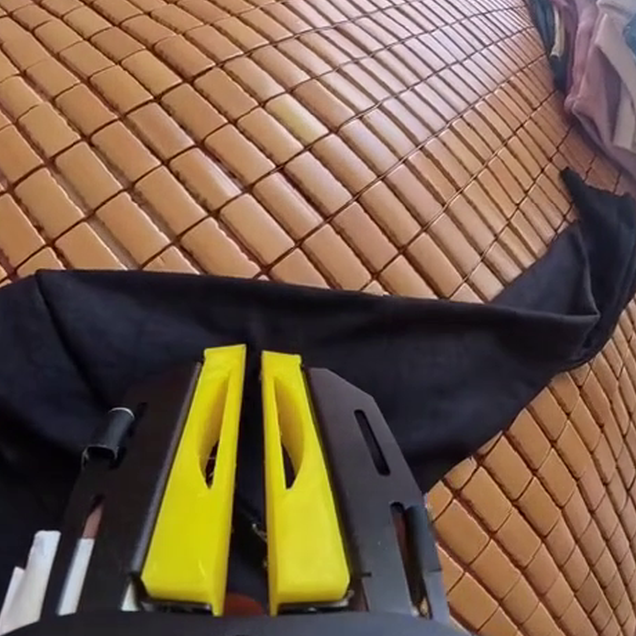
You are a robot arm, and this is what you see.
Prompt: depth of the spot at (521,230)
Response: 26.0cm

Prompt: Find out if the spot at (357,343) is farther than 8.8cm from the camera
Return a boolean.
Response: true

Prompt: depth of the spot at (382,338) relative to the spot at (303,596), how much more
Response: 14.2cm

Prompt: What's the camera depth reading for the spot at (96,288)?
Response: 14.9cm

